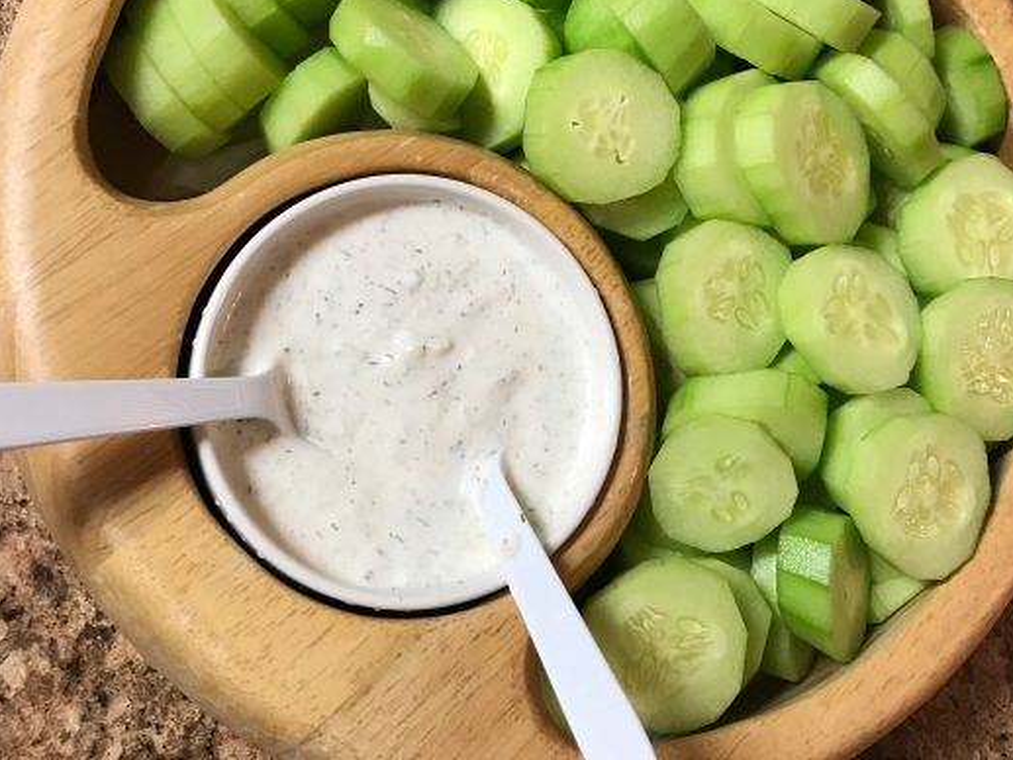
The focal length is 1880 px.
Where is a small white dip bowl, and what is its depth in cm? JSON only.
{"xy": [359, 206], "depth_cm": 50.2}
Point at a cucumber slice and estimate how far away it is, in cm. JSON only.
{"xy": [671, 643], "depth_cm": 50.1}
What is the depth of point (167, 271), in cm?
48.0
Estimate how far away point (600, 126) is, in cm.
51.0
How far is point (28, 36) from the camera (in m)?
0.483
